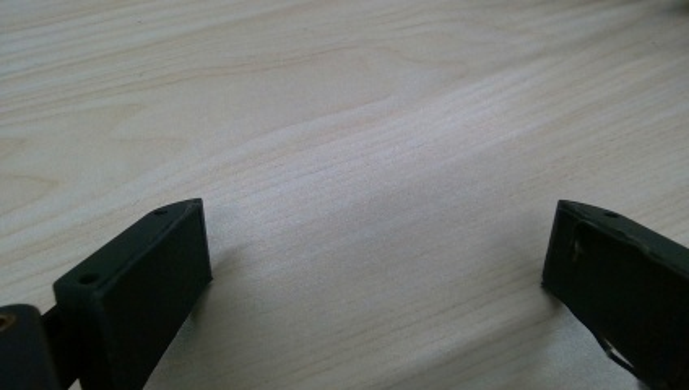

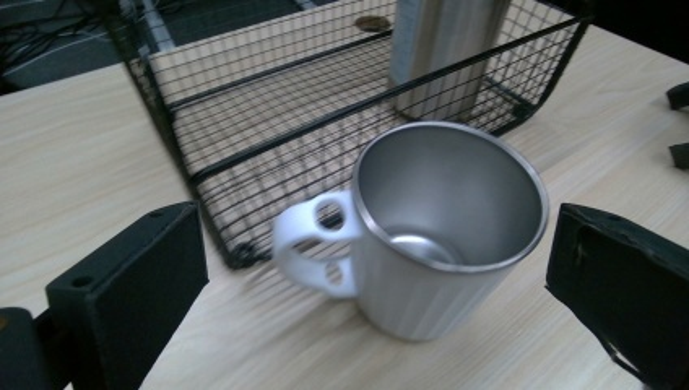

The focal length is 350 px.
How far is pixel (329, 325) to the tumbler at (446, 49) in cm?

Roughly 21.8cm in a straight line.

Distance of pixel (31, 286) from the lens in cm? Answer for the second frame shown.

22.9cm, roughly.

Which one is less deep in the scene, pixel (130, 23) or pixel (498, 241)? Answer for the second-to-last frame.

Pixel (498, 241).

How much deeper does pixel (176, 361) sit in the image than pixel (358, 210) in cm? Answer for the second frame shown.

Around 5.0cm deeper.

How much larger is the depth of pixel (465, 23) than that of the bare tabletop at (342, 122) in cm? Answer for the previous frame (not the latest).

Pixel (465, 23) is 2.2cm farther back.

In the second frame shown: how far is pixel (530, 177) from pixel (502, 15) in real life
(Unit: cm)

Approximately 16.6cm.

